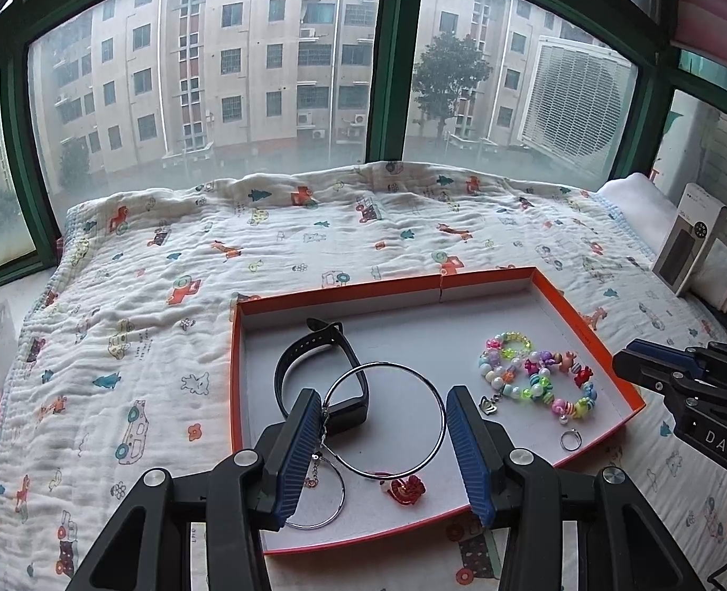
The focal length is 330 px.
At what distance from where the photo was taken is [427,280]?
0.961ft

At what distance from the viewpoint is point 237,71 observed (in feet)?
1.14

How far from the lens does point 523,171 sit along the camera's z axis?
0.56 m

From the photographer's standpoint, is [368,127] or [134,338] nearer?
[134,338]

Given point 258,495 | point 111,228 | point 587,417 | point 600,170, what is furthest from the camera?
point 600,170

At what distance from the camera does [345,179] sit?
0.45 metres

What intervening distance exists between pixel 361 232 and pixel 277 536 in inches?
12.95

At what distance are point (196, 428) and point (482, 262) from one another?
1.092ft

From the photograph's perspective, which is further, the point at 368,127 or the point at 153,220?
the point at 368,127

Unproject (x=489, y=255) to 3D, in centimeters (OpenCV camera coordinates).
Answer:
(15.2, -4.9, 37.3)

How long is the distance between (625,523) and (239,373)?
233mm

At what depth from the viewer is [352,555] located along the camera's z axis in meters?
0.14

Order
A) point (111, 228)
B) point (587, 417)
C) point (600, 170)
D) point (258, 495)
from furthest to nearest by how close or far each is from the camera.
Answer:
1. point (600, 170)
2. point (111, 228)
3. point (587, 417)
4. point (258, 495)

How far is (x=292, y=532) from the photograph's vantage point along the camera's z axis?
150mm

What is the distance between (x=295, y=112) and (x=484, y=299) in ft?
1.18

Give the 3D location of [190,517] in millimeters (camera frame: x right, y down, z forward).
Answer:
(-47, 57, 62)

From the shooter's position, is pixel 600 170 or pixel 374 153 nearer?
pixel 374 153

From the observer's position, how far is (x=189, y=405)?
0.21 m

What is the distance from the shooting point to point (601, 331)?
286 millimetres

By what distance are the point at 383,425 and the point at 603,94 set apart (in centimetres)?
77.3

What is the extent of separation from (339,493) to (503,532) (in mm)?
106

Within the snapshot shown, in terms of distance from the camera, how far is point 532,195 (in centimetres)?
52.6

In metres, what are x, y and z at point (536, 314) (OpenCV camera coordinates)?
(0.177, 0.018, 0.300)
